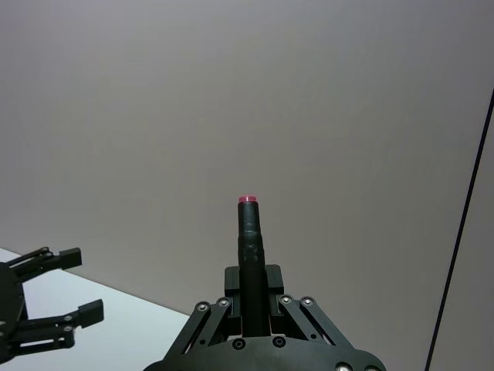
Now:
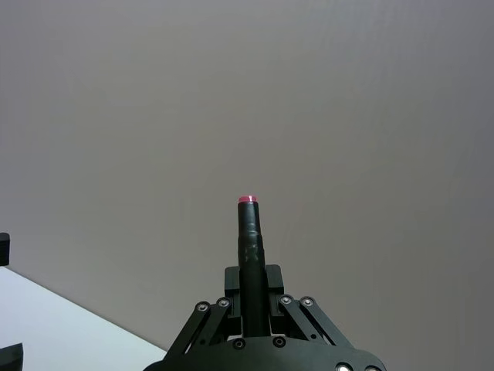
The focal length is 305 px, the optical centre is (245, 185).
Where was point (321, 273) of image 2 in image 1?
[283, 244]
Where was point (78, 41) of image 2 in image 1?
[88, 98]
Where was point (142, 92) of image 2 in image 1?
[140, 131]
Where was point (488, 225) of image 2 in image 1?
[384, 197]
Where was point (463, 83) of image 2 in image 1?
[353, 102]
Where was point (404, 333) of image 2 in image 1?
[343, 277]
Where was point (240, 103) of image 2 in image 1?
[210, 132]
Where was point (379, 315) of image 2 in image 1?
[325, 268]
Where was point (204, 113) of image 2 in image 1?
[186, 141]
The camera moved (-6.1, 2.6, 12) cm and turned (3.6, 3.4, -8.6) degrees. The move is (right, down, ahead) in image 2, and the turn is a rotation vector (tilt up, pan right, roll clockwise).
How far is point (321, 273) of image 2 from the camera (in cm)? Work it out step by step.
Match in image 1: (283, 244)
Lens distortion: small
Corrected for the turn = (283, 244) rotated by (-3.6, -3.4, 8.6) degrees = (254, 267)
Disparity in x = 254 - 321 = -67 px
Pixels from centre = 254 - 245 = 9 px
Depth = (focal length * move right - pixels from centre * move ahead) / disparity = (305 * (-6.1) - 9 * 12) / (-67) = (-1860.5 - 108) / (-67) = -1968.5 / (-67) = 29.4 cm
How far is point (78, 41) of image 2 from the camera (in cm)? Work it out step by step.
Match in image 1: (88, 98)
Lens distortion: small
Corrected for the turn = (88, 98) rotated by (-3.6, -3.4, 8.6) degrees = (81, 92)
Disparity in y = 92 - 41 = 51 px
Pixels from centre = 92 - 185 = -93 px
Depth = (focal length * move down - pixels from centre * move ahead) / disparity = (305 * 2.6 - (-93) * 12) / 51 = (793 - (-1116)) / 51 = 1909 / 51 = 37.4 cm
